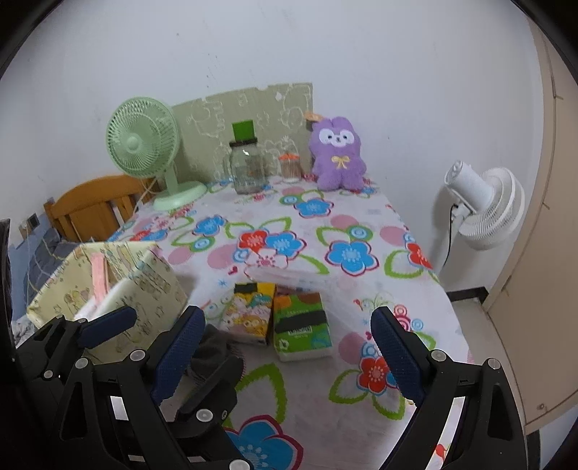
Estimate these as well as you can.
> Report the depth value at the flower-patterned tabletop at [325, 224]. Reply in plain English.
Looks like 404 mm.
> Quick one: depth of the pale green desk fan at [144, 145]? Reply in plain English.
Maybe 398 mm.
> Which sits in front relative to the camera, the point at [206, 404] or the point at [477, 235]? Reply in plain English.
Should be the point at [206, 404].
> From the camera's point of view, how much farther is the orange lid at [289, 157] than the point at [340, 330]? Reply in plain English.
It's 313 mm farther away.
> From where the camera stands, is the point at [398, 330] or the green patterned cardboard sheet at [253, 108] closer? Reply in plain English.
The point at [398, 330], it seems.
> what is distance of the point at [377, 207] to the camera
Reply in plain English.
447 mm, roughly.
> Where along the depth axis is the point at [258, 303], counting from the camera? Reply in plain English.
239 mm.
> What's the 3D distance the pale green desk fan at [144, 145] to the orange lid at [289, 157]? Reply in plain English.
Looks like 365 mm.
